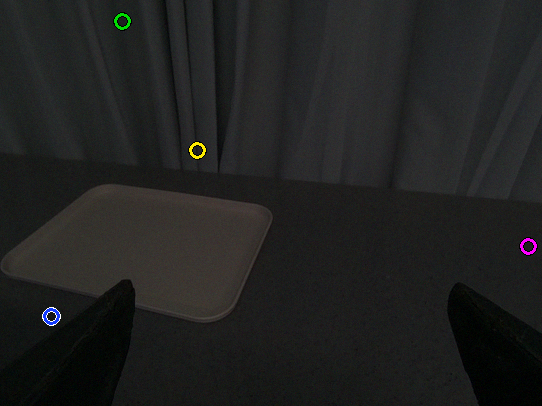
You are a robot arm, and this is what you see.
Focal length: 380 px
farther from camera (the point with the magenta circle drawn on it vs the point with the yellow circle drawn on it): point with the yellow circle drawn on it
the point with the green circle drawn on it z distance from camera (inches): 22.9
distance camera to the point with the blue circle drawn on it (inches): 15.6
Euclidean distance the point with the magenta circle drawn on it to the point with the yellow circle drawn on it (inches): 20.3
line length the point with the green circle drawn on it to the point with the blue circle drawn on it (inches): 17.5
